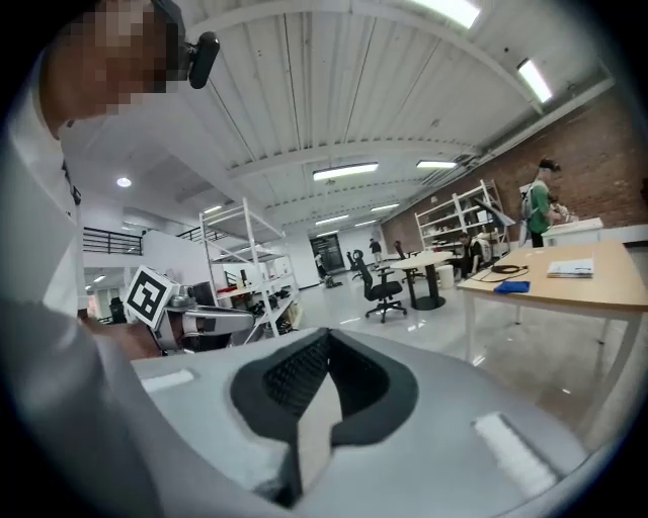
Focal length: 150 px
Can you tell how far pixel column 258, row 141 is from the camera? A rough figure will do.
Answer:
169 cm.
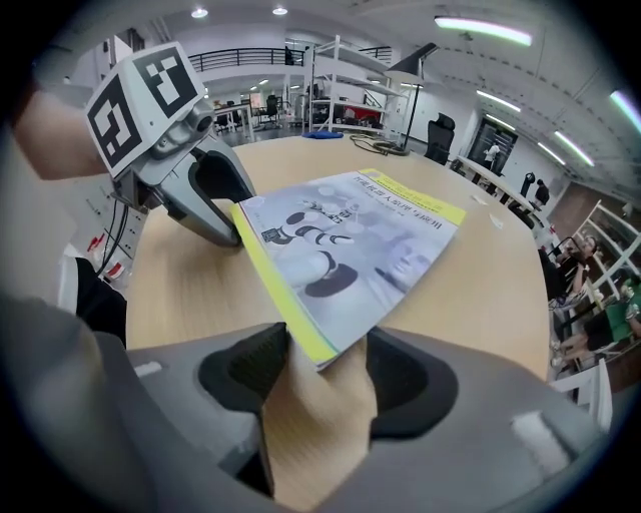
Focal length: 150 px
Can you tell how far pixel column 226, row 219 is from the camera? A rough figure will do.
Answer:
14 cm.
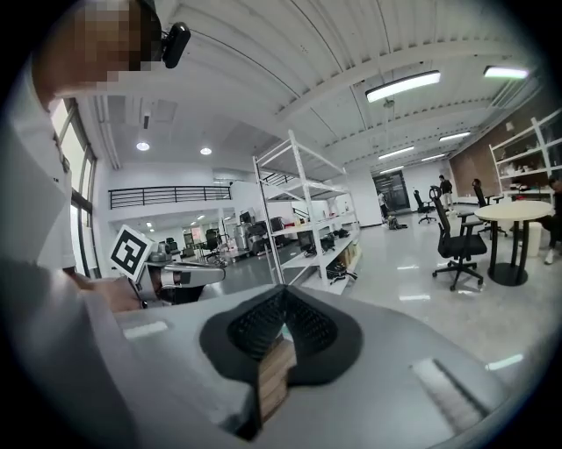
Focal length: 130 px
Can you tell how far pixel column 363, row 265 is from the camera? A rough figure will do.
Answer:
221 cm.
